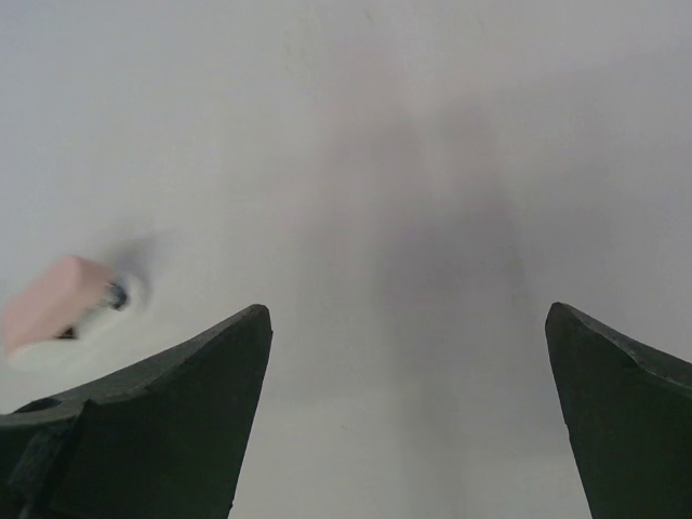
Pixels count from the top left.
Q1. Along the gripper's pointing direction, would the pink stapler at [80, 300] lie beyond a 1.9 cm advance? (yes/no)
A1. yes

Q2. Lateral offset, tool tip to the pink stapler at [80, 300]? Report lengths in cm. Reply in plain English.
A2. That's 15.3 cm to the left.

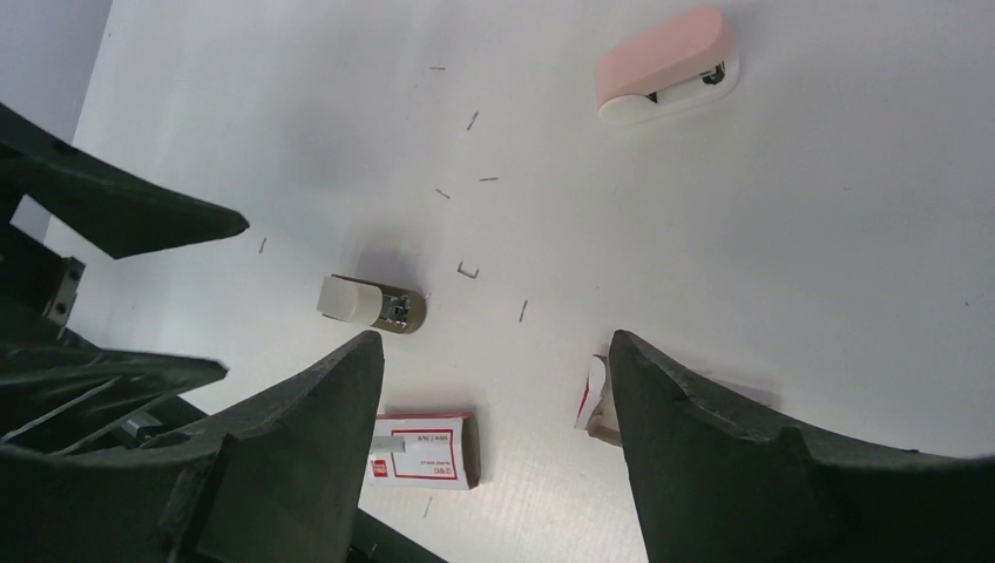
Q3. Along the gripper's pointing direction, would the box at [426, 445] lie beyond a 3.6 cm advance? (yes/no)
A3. no

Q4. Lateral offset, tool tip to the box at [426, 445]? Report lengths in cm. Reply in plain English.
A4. That's 3.8 cm to the left.

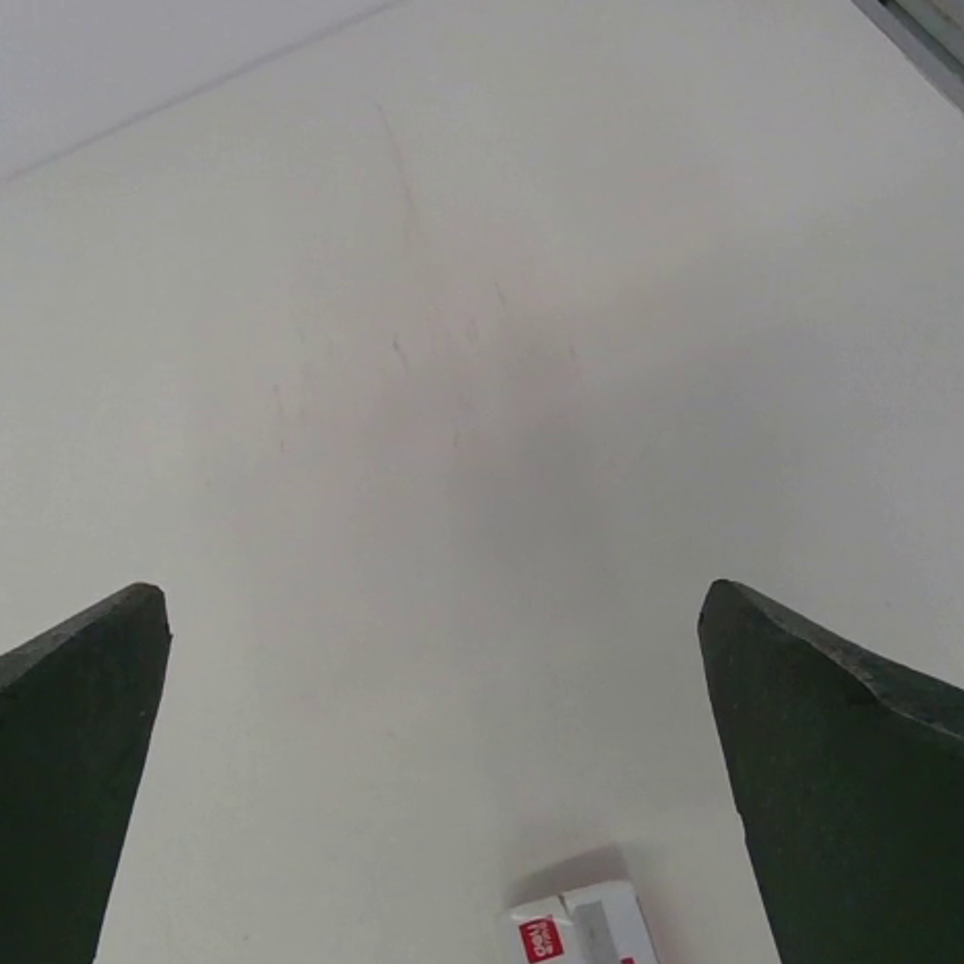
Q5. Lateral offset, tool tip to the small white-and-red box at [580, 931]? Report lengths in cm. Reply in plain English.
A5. That's 3.7 cm to the right.

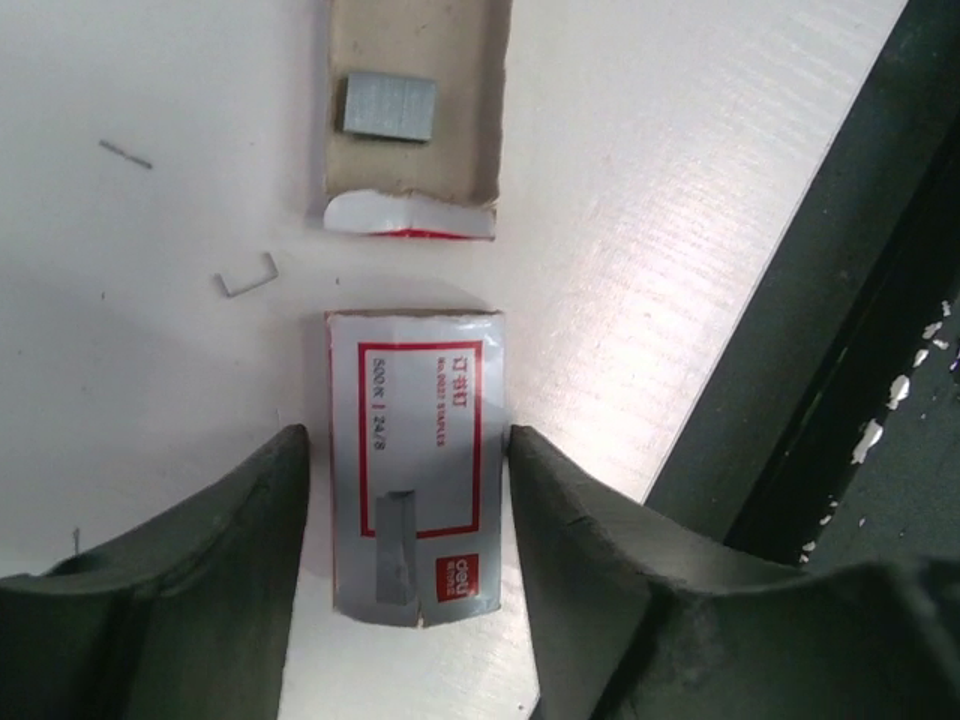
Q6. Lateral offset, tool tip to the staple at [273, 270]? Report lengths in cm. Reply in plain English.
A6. That's 3.0 cm to the left.

